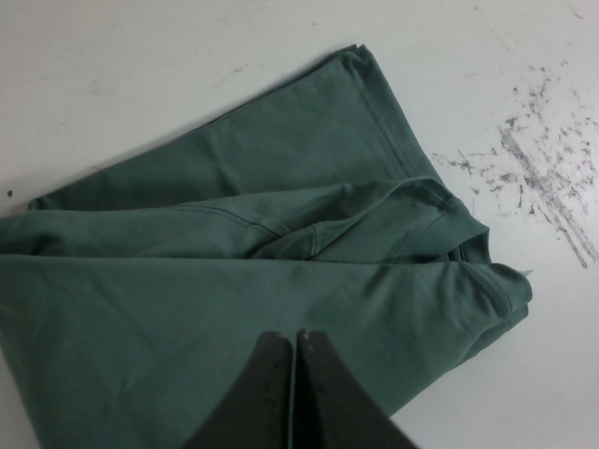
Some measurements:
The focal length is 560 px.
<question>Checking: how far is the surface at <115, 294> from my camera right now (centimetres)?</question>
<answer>31.0</answer>
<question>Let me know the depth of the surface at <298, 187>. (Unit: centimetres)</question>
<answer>40.6</answer>
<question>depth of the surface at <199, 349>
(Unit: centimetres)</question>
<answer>33.2</answer>
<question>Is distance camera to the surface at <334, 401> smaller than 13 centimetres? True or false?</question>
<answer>True</answer>
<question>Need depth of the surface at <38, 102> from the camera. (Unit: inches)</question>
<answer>15.1</answer>
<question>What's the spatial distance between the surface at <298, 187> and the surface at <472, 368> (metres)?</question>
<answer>0.188</answer>
